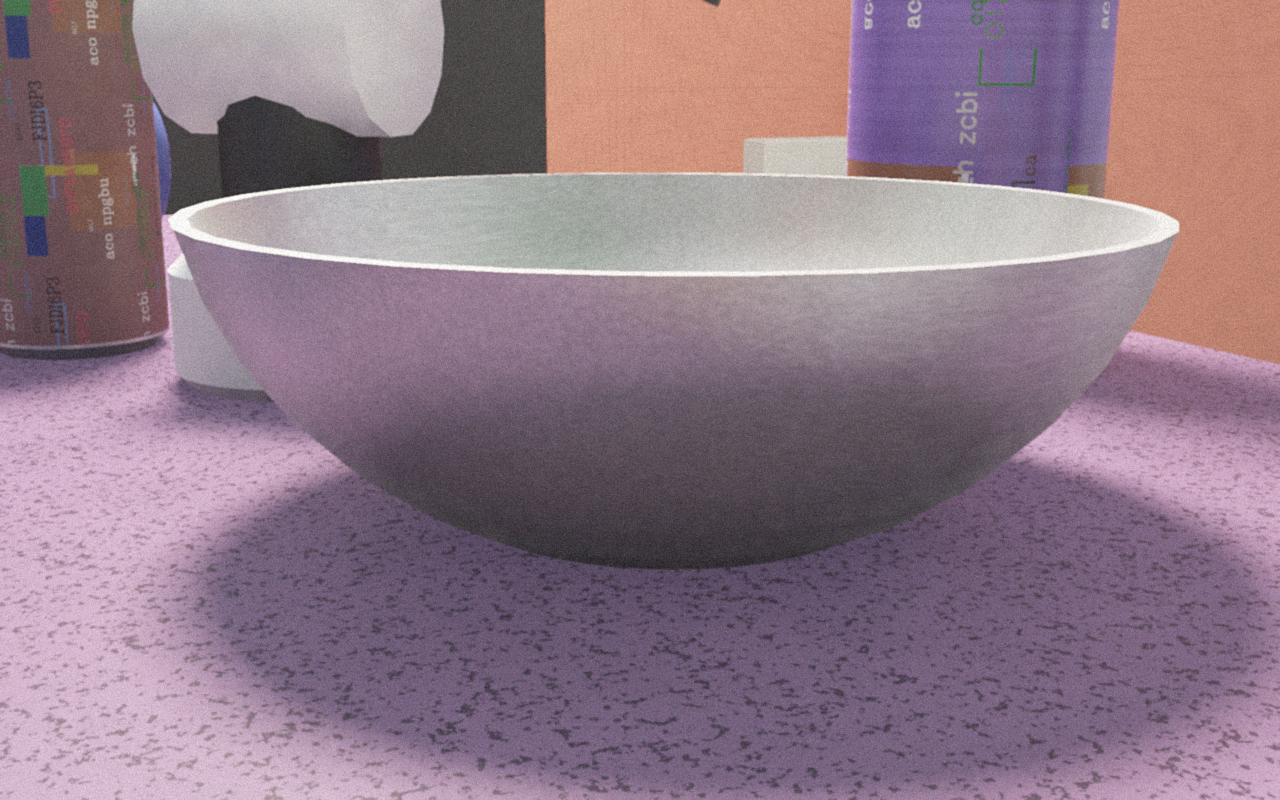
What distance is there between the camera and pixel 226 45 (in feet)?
1.16

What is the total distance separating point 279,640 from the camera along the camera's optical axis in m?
0.21

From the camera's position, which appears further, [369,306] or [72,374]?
[72,374]

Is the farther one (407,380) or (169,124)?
(169,124)

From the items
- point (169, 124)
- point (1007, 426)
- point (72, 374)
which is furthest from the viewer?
point (169, 124)

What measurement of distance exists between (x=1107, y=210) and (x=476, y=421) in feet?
0.48

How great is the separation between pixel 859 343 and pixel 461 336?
5.4 cm

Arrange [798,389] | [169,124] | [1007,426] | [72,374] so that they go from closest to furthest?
[798,389], [1007,426], [72,374], [169,124]

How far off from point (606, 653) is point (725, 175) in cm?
17.4

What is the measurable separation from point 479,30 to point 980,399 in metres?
0.77

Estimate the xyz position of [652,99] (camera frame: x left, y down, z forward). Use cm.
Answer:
(-2.7, -65.1, 308.9)

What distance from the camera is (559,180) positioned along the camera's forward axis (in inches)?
13.89

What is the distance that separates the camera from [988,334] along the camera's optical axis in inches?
7.85

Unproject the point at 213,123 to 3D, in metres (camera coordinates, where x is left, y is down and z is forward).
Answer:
(0.113, -0.073, 0.377)

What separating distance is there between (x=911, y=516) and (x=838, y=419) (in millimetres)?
50

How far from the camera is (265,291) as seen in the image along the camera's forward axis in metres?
0.21

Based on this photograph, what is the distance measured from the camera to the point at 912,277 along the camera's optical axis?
18.9 centimetres

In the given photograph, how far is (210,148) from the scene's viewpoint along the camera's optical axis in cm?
86.9

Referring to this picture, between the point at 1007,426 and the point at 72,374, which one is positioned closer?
the point at 1007,426

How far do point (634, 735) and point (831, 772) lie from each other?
0.03 m

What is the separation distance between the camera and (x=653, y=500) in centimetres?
21.0

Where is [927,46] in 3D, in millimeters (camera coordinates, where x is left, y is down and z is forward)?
(-79, -97, 390)

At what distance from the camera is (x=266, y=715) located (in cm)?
19.0
